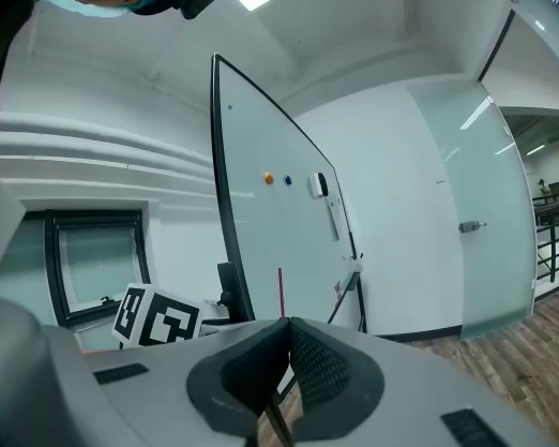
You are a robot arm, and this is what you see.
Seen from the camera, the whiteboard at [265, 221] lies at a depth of 0.36 m.
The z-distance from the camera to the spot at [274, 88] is 1.96 m.
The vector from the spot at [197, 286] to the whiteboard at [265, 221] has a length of 1.62 m.
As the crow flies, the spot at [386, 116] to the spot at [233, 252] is 1.75 m.
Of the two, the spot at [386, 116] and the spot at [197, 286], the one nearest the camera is the spot at [386, 116].
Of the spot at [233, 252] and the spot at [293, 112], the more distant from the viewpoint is the spot at [293, 112].
